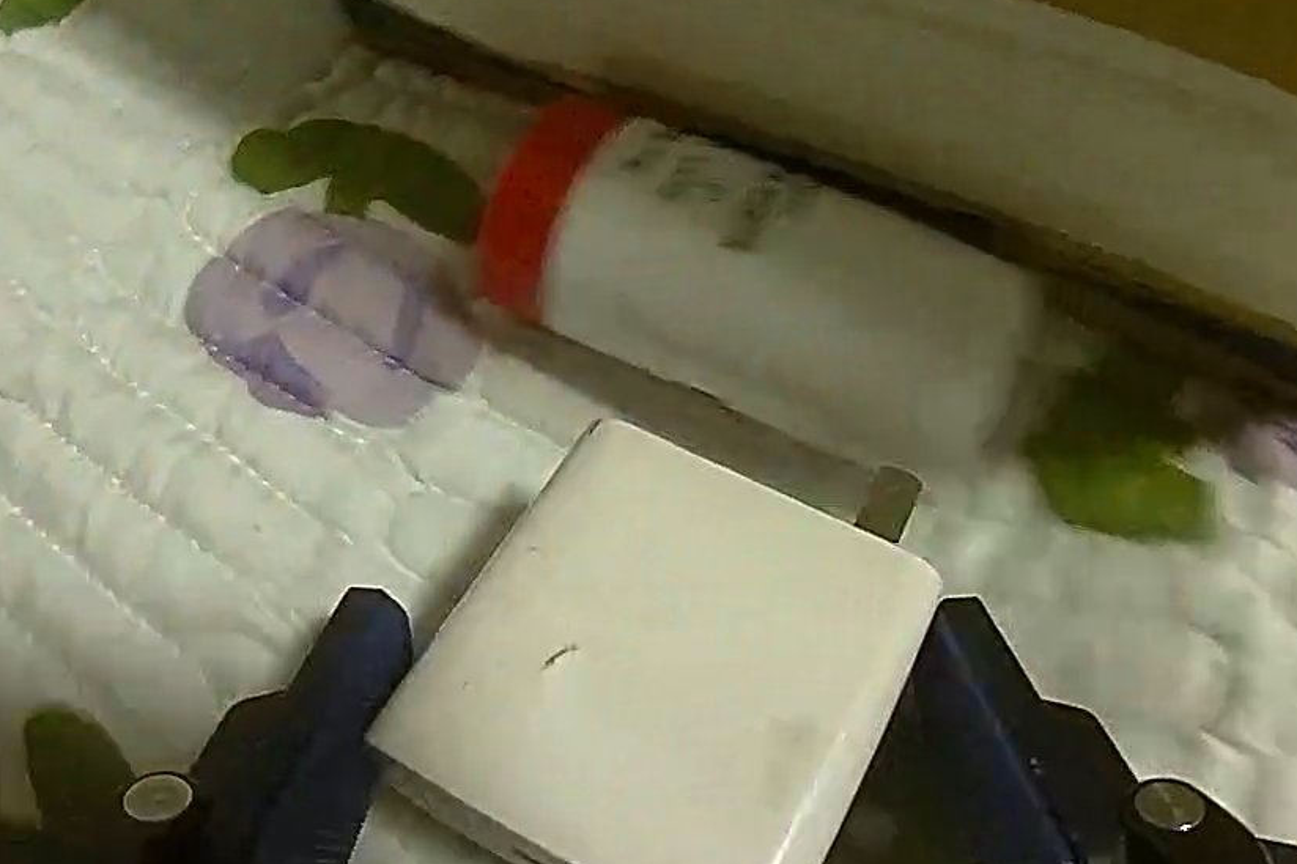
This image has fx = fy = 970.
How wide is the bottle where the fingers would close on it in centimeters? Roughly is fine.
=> Approx. 3 cm.
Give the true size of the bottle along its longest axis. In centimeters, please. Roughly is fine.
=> Approx. 8 cm.
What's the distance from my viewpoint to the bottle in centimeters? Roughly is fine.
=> Approx. 12 cm.
